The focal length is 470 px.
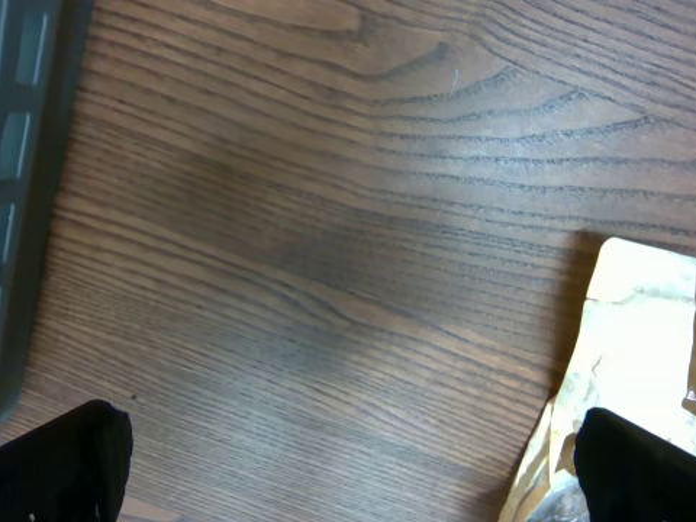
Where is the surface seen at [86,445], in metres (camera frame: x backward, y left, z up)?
(-0.084, 0.047, -0.033)

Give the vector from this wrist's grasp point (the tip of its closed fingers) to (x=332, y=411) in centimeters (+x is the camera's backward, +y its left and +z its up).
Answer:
(-15.6, 0.7, -4.6)

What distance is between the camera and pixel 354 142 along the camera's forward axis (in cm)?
21.9

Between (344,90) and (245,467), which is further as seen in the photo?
(245,467)

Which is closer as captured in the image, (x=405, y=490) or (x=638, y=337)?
(x=638, y=337)

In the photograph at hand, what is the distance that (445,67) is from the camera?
0.685ft

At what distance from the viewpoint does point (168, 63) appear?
21.6 cm

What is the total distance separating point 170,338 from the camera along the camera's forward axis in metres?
0.248

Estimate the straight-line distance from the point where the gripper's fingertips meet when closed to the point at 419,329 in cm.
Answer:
14.7

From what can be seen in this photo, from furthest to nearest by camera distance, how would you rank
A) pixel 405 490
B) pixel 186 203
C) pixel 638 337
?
pixel 405 490 → pixel 186 203 → pixel 638 337

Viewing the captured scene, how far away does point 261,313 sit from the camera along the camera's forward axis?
0.241 meters

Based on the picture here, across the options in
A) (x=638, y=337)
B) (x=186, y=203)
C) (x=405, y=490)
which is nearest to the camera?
(x=638, y=337)

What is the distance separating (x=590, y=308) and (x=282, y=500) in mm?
195

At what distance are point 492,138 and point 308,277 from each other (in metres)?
0.109

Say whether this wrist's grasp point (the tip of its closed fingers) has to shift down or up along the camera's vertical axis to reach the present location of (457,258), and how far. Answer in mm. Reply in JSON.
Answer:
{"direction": "up", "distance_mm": 35}

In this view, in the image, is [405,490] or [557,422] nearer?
[557,422]

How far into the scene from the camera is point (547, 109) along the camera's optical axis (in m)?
0.210

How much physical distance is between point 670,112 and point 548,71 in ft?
0.188

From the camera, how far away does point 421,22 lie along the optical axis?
205mm

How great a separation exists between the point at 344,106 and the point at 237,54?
0.054 m

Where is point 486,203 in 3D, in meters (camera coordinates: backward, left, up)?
(-0.221, -0.065, 0.027)

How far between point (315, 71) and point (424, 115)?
5.3 centimetres

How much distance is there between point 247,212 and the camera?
0.754 feet

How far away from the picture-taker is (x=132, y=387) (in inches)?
10.09

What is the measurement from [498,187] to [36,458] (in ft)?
0.655

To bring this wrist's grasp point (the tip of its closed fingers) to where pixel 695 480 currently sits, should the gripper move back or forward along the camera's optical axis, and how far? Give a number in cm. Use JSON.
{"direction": "back", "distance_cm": 3.0}

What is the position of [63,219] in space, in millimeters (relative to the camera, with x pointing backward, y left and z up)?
(-237, 144, 21)
